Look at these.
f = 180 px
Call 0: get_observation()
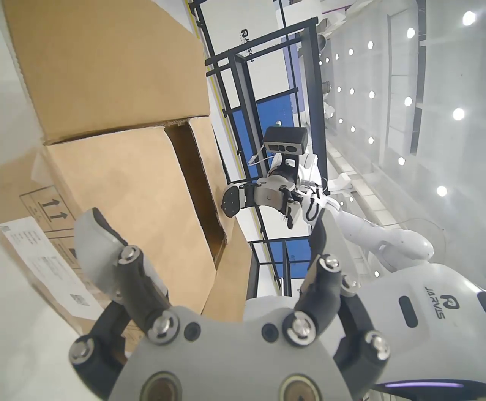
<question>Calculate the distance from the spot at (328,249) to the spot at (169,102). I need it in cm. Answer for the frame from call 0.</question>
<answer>22.2cm</answer>
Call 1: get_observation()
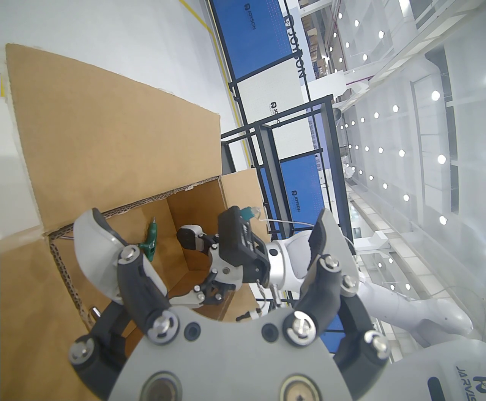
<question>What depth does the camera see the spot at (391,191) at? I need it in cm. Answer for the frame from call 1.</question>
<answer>499.3cm</answer>
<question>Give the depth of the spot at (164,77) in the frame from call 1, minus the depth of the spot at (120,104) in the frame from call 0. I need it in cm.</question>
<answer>136.0cm</answer>
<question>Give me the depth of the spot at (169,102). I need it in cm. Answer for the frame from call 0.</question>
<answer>21.0cm</answer>
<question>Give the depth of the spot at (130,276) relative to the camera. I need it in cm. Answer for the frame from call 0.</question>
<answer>7.2cm</answer>
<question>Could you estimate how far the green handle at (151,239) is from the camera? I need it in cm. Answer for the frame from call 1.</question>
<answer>36.2cm</answer>
